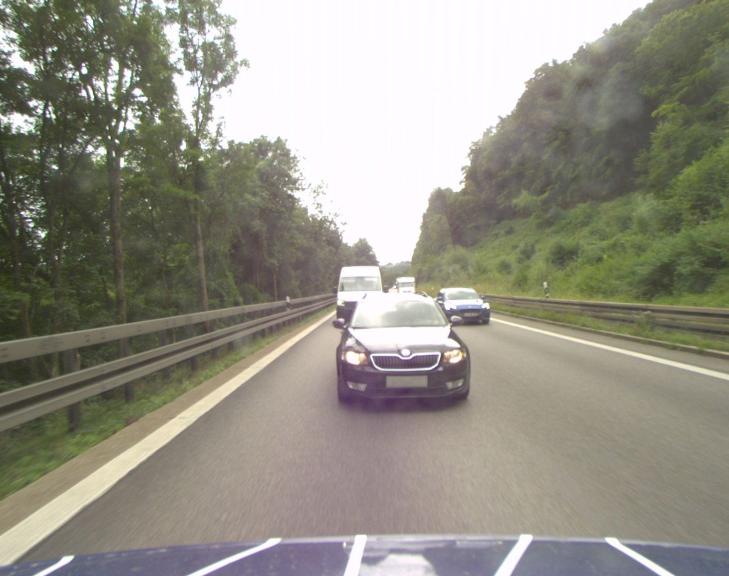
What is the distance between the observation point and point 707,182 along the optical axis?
26.0 m

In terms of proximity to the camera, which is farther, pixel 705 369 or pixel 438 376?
pixel 705 369

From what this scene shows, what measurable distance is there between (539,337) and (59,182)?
48.8ft

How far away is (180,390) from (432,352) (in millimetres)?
4586

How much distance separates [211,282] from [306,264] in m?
34.3

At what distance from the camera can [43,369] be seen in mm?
4939

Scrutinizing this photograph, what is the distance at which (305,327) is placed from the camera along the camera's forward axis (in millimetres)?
20667

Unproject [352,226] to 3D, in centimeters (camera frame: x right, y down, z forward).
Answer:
(-137, -651, 5168)

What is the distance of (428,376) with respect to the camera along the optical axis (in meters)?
7.18

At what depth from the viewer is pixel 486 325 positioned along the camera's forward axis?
1859 cm

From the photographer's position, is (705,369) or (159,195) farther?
(159,195)

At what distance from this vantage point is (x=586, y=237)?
72405mm

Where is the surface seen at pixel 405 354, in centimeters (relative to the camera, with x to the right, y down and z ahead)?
(58, 97, 717)

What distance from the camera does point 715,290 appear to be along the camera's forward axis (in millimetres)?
15131

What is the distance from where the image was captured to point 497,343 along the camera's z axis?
13.3 meters

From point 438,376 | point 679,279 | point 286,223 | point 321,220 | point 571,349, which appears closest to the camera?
point 438,376

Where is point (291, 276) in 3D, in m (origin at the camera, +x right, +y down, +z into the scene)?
(-6.71, -1.06, 44.29)

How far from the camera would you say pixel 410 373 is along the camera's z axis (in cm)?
713

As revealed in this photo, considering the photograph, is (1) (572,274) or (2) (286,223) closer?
(1) (572,274)

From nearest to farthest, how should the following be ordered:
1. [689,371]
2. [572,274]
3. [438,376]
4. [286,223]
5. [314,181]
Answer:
[438,376] → [689,371] → [572,274] → [286,223] → [314,181]

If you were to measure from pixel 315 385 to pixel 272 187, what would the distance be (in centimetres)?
2819

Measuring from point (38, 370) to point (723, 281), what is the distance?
58.2 feet

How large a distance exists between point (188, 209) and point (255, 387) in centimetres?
1539
